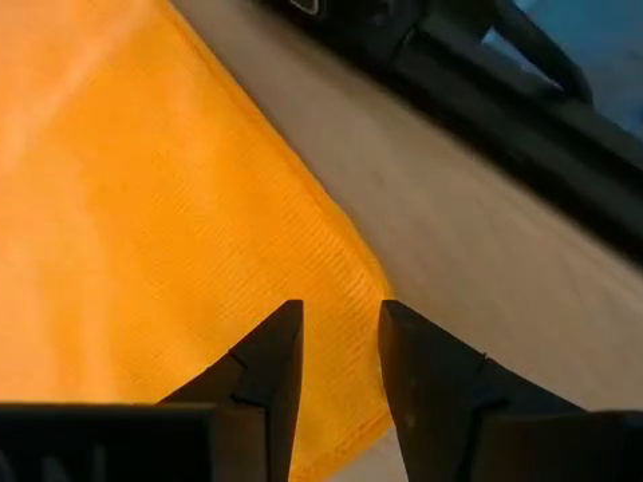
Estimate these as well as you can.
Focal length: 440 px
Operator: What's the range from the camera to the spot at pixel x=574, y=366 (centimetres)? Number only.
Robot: 11.3
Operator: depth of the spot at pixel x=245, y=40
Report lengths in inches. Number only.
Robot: 5.5
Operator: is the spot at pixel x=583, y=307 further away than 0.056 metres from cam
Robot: yes
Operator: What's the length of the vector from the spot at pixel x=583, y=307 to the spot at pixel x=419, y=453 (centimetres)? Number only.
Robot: 6.0
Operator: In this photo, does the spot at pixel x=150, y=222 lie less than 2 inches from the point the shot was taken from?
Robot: no
